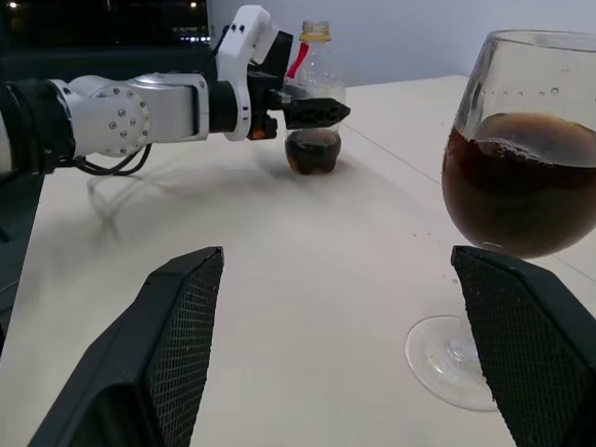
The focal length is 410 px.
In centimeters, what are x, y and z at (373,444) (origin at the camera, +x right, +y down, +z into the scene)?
(4.0, 11.8, 21.9)

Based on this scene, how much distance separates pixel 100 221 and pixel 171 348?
0.37 meters

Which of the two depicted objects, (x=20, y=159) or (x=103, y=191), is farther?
(x=103, y=191)

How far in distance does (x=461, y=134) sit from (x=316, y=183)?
29.9cm

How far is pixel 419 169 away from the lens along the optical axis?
20.48 inches

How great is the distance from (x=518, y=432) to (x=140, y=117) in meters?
0.35

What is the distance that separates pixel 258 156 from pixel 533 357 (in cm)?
48.6

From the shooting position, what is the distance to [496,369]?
83 mm

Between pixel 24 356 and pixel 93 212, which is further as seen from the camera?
pixel 93 212

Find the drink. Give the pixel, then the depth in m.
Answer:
[530,197], 0.170 m

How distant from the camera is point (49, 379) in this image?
0.25 meters

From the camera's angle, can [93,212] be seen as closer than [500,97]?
No

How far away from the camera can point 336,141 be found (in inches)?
18.81

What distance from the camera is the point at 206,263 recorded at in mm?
89

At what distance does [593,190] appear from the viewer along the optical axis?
166 millimetres

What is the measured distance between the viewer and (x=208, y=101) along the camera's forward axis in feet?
1.27

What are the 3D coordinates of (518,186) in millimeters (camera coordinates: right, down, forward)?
(91, -15, 171)

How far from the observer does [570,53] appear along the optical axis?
15.0 cm
